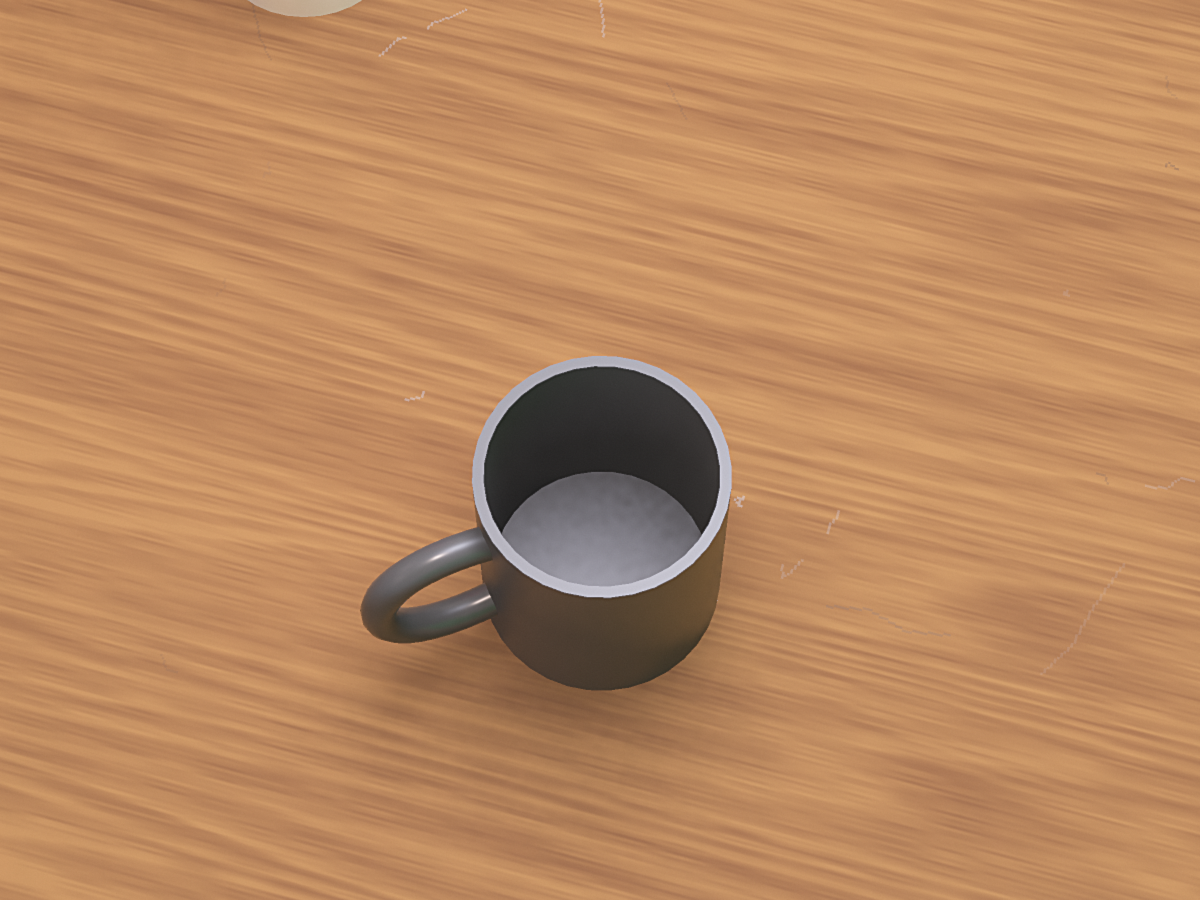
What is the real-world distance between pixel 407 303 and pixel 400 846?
16.7 centimetres

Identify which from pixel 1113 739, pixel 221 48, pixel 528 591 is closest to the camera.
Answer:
pixel 528 591

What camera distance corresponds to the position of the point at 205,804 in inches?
32.58

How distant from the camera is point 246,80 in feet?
2.999

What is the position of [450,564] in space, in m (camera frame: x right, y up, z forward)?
(-0.039, -0.030, 0.780)

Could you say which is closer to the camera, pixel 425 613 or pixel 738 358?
pixel 425 613

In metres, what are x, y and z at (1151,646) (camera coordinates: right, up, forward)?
(0.158, -0.056, 0.846)

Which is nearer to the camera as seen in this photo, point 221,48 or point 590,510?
point 590,510

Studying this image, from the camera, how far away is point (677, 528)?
0.855 metres

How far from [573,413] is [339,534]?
0.284 feet

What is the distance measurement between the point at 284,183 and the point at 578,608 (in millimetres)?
197

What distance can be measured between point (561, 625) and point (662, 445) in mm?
67

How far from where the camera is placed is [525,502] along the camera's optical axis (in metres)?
0.857

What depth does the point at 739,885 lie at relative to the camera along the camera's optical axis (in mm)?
819

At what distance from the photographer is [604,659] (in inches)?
32.04

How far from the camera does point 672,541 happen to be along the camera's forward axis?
0.853m

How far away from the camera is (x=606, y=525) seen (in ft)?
2.805

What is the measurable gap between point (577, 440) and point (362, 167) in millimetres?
125

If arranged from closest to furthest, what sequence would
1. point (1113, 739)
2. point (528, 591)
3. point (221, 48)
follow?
point (528, 591) < point (1113, 739) < point (221, 48)

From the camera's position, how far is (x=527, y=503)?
2.813ft

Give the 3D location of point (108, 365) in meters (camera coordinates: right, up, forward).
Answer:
(-0.146, 0.025, 0.878)

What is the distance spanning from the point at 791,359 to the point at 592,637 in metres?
0.128
